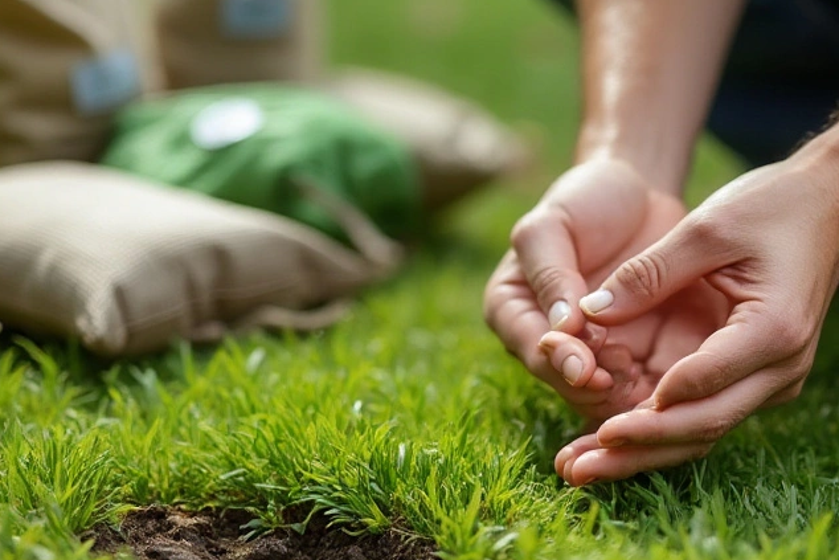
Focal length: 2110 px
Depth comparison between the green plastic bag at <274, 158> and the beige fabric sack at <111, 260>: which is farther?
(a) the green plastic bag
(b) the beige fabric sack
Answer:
a
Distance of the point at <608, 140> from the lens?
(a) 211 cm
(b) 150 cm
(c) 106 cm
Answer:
c
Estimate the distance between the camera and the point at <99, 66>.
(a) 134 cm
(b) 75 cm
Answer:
a
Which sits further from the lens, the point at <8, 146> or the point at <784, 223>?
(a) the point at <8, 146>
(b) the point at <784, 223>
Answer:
a
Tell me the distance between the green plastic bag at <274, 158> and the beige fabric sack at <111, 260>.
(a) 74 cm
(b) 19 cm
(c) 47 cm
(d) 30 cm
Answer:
b
